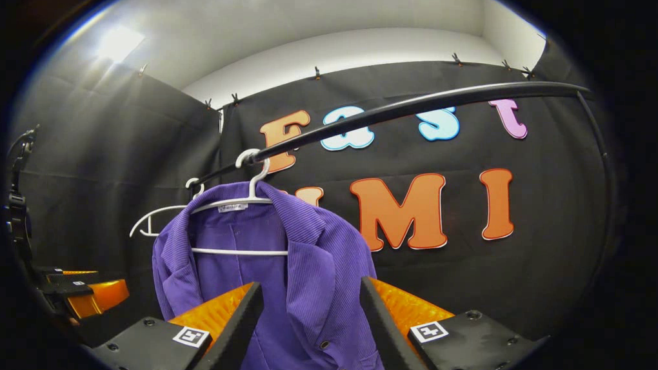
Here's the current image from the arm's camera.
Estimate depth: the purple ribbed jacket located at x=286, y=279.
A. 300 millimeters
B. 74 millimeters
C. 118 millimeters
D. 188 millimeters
A
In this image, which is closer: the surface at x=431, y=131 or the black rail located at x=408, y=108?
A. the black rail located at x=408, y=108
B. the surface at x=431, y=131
A
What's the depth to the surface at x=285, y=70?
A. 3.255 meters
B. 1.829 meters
B
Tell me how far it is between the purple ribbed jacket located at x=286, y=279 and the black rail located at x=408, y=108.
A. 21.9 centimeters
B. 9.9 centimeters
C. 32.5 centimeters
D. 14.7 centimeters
C
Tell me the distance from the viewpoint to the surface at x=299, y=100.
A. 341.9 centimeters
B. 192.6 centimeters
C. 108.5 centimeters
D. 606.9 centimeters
C
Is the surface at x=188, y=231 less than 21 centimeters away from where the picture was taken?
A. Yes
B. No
B
